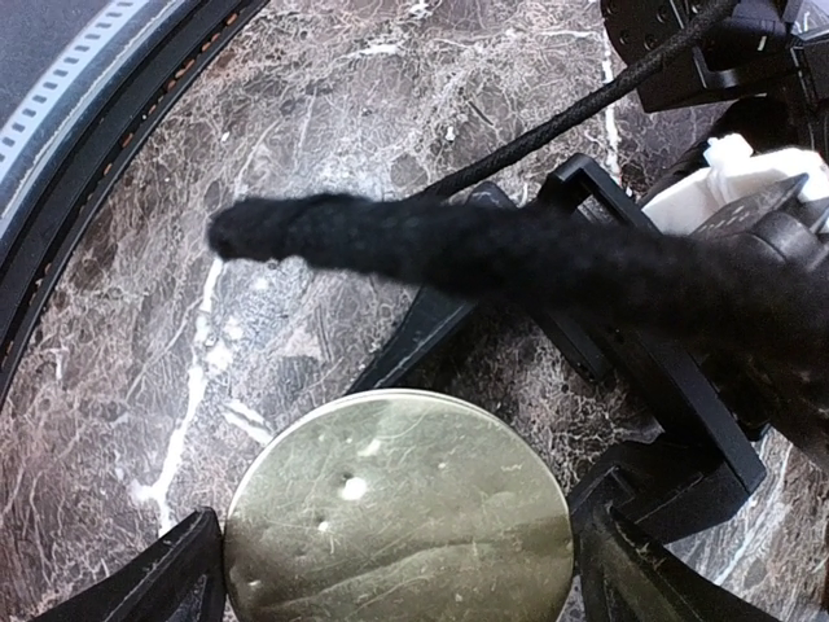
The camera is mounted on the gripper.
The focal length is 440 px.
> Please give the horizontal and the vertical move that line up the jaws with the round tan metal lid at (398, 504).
0.1 cm to the left and 1.0 cm up
